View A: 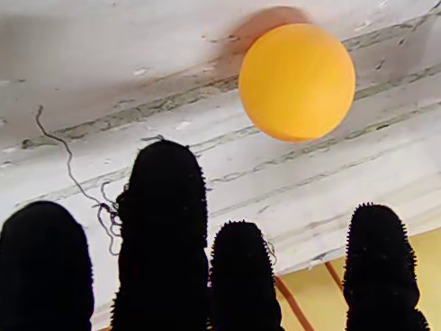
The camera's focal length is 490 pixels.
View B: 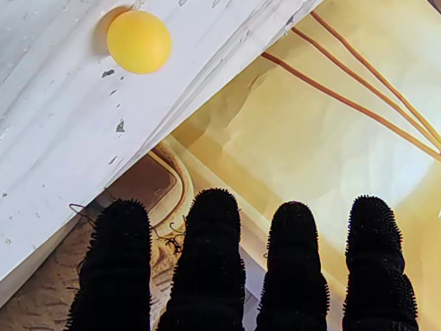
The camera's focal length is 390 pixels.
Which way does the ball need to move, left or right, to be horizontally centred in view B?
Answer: right
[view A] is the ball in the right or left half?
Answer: right
